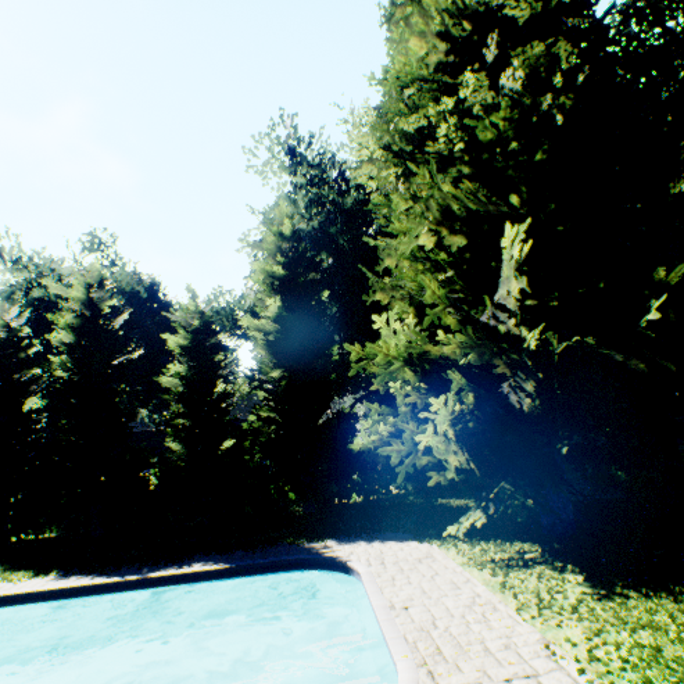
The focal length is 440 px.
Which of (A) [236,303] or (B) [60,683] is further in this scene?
(A) [236,303]

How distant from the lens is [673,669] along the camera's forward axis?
234 inches

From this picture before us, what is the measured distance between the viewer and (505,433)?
488 inches

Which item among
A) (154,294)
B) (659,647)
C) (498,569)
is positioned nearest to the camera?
(659,647)

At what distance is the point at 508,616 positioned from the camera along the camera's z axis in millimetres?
8219

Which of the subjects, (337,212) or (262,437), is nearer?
(262,437)

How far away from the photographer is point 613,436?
12188mm

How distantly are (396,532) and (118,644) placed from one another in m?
9.74

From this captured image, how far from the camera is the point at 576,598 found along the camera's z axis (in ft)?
28.3

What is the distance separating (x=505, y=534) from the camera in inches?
553

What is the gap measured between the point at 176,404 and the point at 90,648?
38.1ft

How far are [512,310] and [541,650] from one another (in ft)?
24.9

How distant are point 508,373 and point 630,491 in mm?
11925

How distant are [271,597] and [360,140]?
15.9 metres

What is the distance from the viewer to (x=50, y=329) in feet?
119

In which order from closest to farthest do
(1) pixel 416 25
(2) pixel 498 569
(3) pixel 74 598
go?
1. (2) pixel 498 569
2. (3) pixel 74 598
3. (1) pixel 416 25

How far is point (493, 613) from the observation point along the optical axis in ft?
27.6

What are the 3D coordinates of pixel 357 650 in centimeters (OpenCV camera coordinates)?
(41, 830, 1133)

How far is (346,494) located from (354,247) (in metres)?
16.8

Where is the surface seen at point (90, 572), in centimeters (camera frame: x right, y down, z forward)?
(-858, 789, 1464)

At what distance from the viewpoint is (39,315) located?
116 ft

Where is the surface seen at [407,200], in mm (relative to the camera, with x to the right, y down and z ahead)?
(2181, -4661, 15202)

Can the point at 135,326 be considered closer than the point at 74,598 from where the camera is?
No
